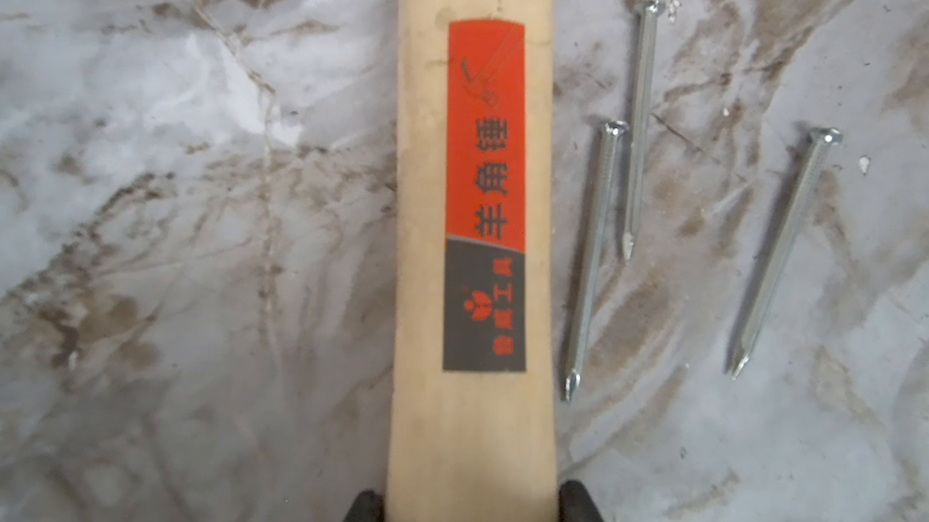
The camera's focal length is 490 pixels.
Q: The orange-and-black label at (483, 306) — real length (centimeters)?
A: about 6.2 centimetres
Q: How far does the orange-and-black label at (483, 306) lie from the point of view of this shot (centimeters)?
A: about 8.5 centimetres
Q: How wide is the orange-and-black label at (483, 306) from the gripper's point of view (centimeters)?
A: about 1.4 centimetres
